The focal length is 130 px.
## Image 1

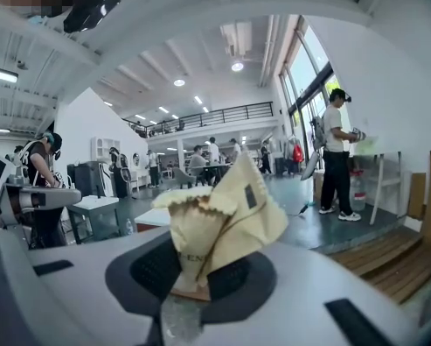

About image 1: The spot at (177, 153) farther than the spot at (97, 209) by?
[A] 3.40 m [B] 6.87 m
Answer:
B
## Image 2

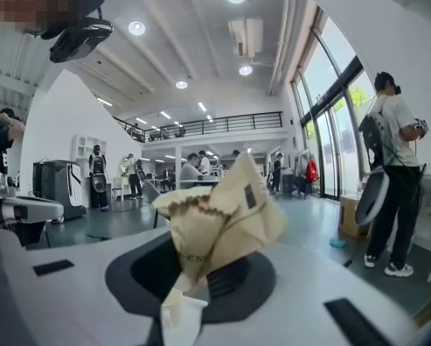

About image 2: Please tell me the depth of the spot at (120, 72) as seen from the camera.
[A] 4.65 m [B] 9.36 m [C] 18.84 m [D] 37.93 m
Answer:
A
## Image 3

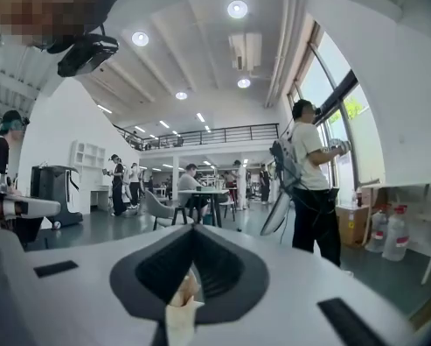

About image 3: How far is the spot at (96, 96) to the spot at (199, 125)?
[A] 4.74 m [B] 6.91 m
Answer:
B
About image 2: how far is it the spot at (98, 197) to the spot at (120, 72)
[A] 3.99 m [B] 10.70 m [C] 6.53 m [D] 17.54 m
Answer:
C
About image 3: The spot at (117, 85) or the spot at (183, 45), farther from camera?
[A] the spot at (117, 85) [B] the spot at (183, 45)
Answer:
A
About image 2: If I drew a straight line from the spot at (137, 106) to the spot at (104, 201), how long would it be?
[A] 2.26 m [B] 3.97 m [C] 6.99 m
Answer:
C
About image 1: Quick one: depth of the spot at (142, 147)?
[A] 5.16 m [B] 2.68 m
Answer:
A
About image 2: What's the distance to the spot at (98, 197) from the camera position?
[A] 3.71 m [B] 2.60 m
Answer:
B
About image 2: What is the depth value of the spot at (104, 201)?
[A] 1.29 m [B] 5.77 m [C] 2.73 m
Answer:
C
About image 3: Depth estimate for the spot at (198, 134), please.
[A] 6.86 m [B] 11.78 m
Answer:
A
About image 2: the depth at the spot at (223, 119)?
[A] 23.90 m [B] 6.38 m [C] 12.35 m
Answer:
B
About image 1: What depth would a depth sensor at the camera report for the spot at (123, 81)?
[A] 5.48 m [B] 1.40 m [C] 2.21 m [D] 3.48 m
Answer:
A
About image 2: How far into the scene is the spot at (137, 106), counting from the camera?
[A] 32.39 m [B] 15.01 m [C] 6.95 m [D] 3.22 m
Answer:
C
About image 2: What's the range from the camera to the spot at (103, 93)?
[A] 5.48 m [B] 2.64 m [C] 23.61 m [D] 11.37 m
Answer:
A
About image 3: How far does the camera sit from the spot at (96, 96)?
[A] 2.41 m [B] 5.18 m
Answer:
B
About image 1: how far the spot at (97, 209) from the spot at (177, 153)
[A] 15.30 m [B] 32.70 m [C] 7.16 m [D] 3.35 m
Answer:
C
